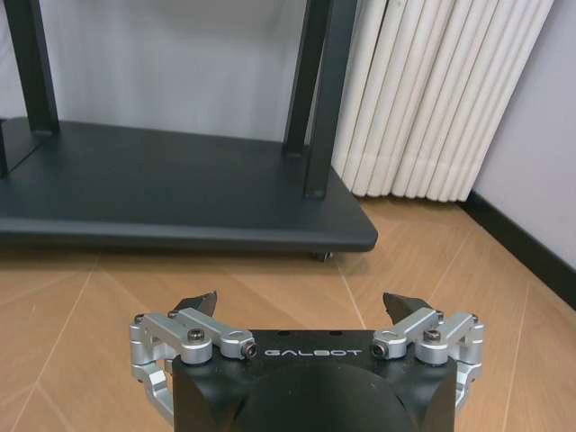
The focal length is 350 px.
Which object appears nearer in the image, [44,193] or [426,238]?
[44,193]

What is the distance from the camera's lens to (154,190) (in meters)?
0.602

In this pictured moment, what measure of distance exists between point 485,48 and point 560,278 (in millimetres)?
484

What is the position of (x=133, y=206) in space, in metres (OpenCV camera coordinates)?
(-0.236, -0.020, 0.550)

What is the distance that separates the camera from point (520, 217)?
2.530 feet

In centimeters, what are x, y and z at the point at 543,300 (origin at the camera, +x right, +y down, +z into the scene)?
(49.2, 15.4, 66.0)

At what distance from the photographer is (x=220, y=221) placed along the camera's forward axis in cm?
55.2

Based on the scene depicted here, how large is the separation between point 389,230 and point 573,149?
37.7 cm

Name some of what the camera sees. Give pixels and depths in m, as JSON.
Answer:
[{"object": "TV stand", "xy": [172, 193], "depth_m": 0.603}]

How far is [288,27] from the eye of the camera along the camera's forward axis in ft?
2.556

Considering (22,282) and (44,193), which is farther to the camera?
(44,193)

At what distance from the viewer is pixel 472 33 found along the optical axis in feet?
2.293

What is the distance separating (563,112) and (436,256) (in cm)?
37.5

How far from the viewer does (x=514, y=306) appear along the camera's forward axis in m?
0.629

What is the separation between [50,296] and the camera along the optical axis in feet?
1.560

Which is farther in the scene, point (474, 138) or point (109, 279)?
point (474, 138)

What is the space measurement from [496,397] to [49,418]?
52.4cm

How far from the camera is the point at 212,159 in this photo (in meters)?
0.752
